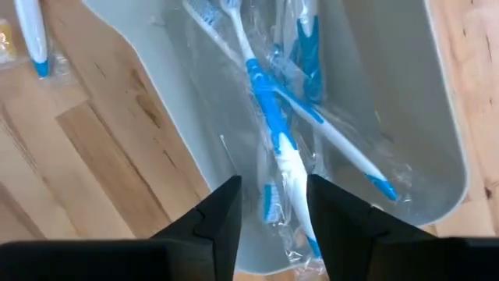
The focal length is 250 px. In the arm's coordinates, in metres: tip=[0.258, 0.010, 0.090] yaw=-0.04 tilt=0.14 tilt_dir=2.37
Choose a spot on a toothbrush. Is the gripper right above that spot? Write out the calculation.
Toothbrush: at (25, 14)
Where the gripper would land: (280, 156)
Gap right in the picture ≈ -0.193 m
Gap up in the picture ≈ 0.086 m
Picture right, in the arm's axes = (cos(yaw), sin(yaw)) = (cos(-0.04), sin(-0.04)) = (0.999, -0.040)
Picture up, in the arm's axes = (-sin(yaw), cos(yaw)) = (0.040, 0.999)
Move = gap right × picture right + gap up × picture up = -0.193 × (0.999, -0.040) + 0.086 × (0.040, 0.999) = (-0.189, 0.094) m
Goal = tip + move = (0.258, 0.010) + (-0.189, 0.094) = (0.069, 0.104) m
Length of the move = √((-0.189)² + 0.094²) = 0.211 m
Lined up (within 0.02 m)? 0.211 ≥ 0.02, so no
